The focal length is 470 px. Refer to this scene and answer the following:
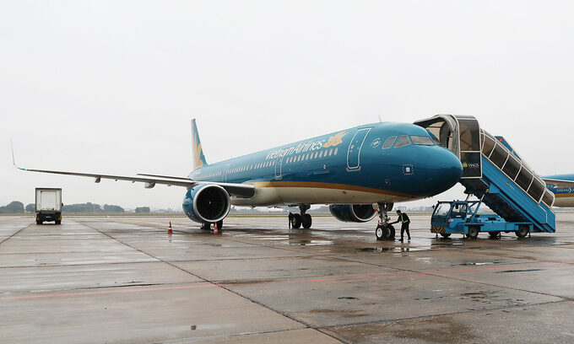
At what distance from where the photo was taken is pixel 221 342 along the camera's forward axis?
3840 millimetres

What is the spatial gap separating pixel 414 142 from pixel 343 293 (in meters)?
8.74

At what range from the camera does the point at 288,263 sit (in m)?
9.09

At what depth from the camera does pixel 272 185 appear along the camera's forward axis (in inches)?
795

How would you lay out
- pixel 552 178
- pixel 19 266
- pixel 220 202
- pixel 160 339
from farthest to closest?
pixel 552 178, pixel 220 202, pixel 19 266, pixel 160 339

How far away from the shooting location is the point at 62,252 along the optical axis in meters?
11.4

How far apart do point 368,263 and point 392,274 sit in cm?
147

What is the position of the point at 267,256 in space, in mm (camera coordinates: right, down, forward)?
(-440, 1883, 10344)

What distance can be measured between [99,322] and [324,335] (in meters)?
2.21

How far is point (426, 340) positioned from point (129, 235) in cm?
1612

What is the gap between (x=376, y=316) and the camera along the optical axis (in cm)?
473

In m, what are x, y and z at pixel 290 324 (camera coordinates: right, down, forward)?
(0.04, 1.44, 4.41)

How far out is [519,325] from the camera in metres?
4.33

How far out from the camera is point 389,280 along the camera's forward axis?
6.97m

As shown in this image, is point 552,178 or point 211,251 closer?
point 211,251

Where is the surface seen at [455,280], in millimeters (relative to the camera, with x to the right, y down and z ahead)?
(2523, 1625, 6980)

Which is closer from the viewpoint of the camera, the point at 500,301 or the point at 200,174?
the point at 500,301

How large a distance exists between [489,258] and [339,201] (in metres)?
6.96

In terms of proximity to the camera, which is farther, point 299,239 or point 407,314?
point 299,239

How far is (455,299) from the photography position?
219 inches

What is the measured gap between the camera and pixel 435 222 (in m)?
16.2

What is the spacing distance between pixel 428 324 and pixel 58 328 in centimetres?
346

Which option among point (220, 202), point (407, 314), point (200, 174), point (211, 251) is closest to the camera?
point (407, 314)
